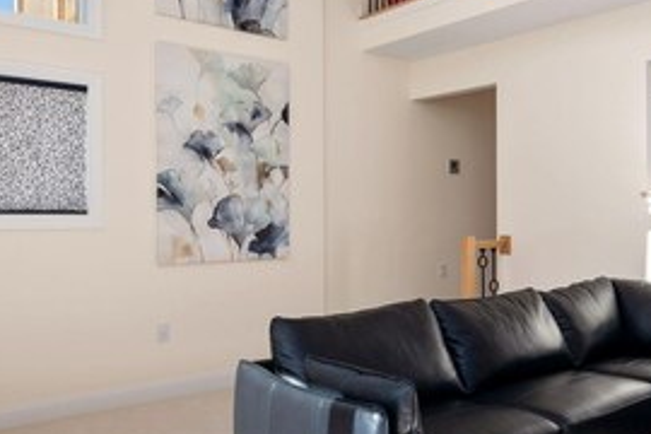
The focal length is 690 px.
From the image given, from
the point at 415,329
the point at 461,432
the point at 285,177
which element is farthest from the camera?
the point at 285,177

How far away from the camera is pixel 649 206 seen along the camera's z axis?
431cm

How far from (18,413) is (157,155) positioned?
1.80 metres

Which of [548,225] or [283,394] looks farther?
[548,225]

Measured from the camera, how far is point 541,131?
498 cm

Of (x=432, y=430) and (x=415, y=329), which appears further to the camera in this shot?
(x=415, y=329)

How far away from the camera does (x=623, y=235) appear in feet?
14.6

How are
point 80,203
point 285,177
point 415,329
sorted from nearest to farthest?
point 415,329 < point 80,203 < point 285,177

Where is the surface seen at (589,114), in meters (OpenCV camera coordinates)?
(1.87, -0.72, 4.65)

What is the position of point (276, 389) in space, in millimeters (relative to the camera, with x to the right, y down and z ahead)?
(-162, 630, 2593)

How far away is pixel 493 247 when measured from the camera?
519cm

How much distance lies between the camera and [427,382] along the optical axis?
296cm

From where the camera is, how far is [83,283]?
468cm

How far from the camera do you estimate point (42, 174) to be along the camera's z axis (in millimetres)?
4519

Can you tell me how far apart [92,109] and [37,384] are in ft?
5.70

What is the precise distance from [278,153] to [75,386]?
214 cm

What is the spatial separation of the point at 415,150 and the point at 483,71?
43.0 inches

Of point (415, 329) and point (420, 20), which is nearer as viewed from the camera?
point (415, 329)

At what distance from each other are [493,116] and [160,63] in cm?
336

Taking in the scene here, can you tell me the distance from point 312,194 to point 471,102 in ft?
6.58

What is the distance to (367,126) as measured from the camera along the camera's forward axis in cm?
594

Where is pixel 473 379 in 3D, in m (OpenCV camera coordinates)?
(0.69, 0.74, 3.08)

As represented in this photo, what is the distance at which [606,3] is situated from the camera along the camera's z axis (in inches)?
170
